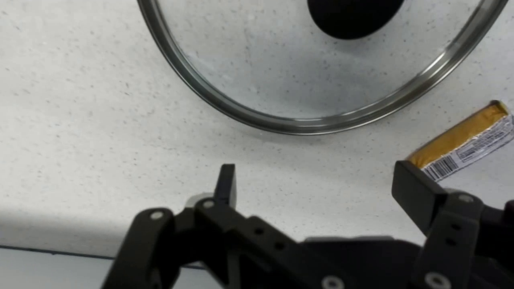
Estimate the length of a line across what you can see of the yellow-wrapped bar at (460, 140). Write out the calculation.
True size ≈ 4.1 cm
Endpoints: (452, 127), (474, 161)
Size in the image = sqrt((474 - 452)^2 + (161 - 127)^2) = 40 px
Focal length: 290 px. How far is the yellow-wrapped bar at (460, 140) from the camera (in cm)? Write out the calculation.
Depth = focal length * true size / size in the image = 290 * 4.1 / 40 = 29.7 cm
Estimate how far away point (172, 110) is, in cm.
28.3
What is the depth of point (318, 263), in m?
0.08
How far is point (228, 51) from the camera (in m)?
0.25
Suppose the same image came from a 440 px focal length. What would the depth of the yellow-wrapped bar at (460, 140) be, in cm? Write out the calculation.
Depth = focal length * true size / size in the image = 440 * 4.1 / 40 = 45.1 cm
